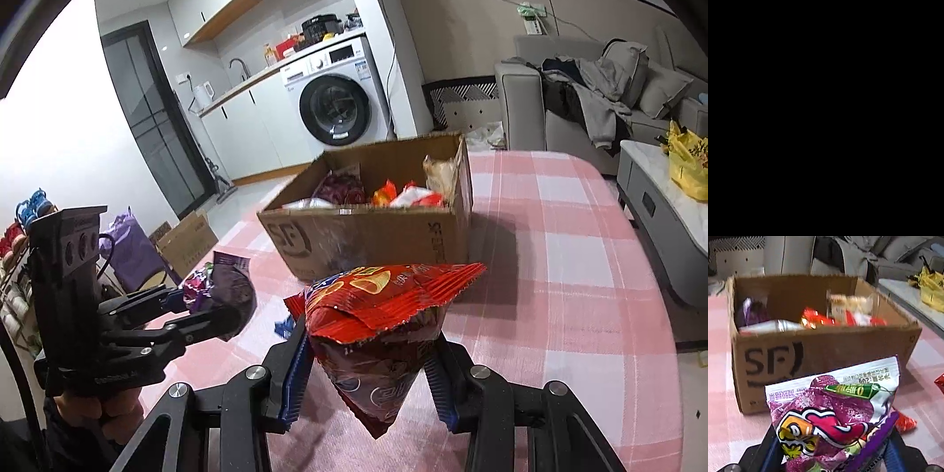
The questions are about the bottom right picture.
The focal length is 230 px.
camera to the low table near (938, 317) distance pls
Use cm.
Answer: around 116.4 centimetres
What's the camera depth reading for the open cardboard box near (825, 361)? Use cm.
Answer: around 25.8 centimetres
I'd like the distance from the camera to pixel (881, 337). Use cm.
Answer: around 27.0 centimetres
